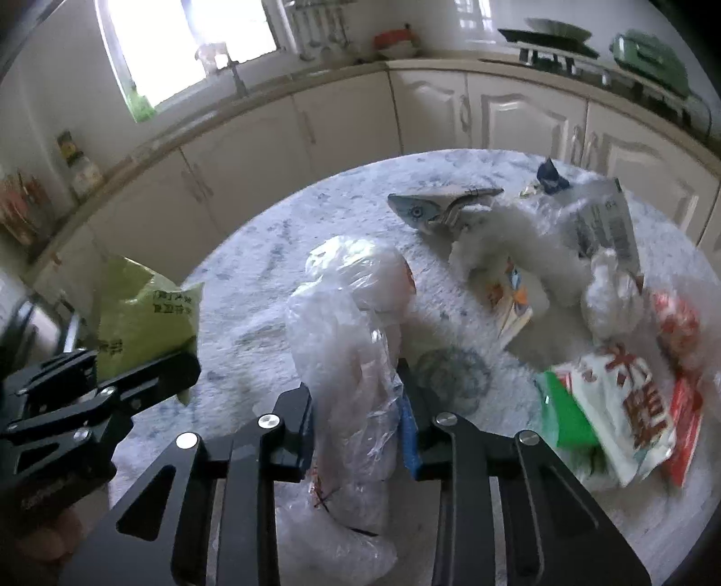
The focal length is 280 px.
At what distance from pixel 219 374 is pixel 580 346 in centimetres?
20.8

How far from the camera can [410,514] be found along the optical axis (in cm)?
8.6

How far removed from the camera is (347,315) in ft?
0.335

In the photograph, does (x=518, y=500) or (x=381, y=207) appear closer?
(x=518, y=500)

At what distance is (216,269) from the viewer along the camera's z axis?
22.1 centimetres

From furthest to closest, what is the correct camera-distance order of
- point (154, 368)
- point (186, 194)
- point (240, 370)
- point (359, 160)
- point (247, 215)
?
point (359, 160)
point (247, 215)
point (186, 194)
point (240, 370)
point (154, 368)

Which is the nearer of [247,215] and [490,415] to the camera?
[490,415]

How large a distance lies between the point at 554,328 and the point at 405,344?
0.278 feet

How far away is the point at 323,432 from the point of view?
94mm

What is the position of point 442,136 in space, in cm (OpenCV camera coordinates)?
(33.5, -60.1, 89.4)

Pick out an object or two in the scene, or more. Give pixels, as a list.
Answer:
- crumpled clear plastic bag (352, 343)

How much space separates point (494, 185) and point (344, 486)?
24.8 cm

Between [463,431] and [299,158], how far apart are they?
41.23 inches

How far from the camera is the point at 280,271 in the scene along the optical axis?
0.198m

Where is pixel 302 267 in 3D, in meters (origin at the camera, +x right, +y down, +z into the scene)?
(-0.037, -0.020, 0.195)

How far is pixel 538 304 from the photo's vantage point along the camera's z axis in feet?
0.387

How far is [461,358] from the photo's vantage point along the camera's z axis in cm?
12.6

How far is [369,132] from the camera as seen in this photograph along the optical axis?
3.304 feet
